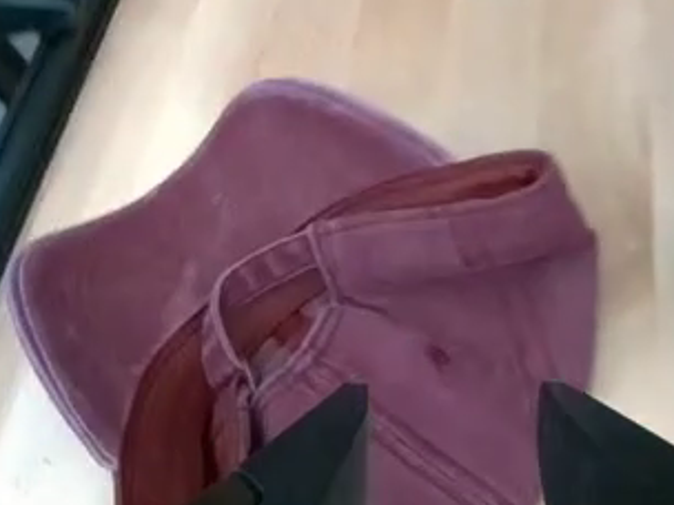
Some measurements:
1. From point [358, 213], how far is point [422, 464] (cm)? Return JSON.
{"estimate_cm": 9.7}
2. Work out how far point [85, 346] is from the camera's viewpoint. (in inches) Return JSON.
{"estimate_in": 10.6}
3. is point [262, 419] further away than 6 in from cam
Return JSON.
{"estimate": true}
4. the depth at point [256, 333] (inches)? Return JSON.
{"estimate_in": 10.8}
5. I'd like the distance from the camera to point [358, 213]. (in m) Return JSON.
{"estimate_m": 0.276}
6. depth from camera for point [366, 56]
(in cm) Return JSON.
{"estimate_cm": 36.8}
